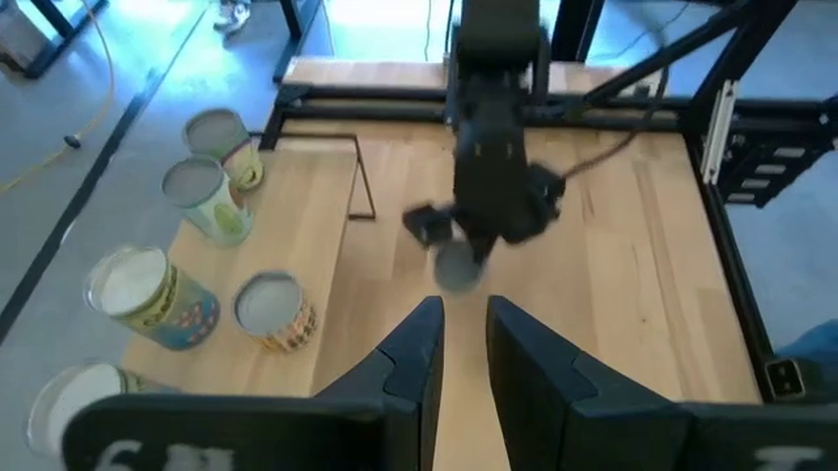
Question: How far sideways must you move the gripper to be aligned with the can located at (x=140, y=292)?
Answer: Left by 24.7 centimeters.

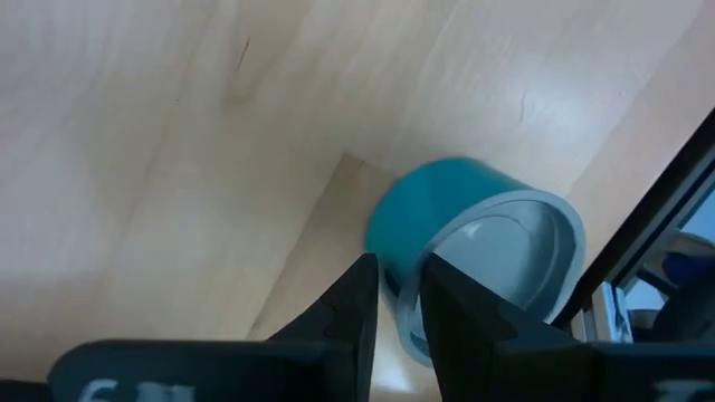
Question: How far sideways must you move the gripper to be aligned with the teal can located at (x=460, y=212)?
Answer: Right by 1.7 centimeters.

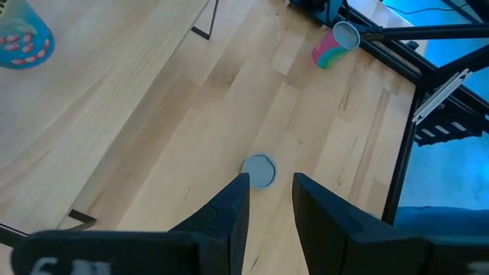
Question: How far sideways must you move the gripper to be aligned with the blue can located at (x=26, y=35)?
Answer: Left by 23.3 centimeters.

